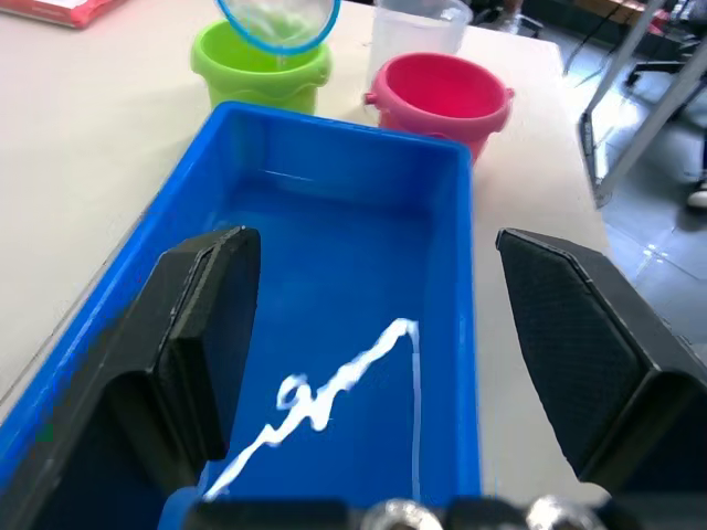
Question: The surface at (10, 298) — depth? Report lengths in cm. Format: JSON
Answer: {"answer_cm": 28.0}

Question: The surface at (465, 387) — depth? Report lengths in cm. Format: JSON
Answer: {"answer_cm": 19.0}

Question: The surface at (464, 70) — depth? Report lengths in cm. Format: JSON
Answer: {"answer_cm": 37.2}

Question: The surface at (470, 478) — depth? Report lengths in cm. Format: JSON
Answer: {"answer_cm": 16.5}

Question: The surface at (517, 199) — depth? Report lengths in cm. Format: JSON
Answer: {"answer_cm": 40.5}

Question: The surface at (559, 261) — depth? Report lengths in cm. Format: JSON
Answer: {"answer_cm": 7.5}

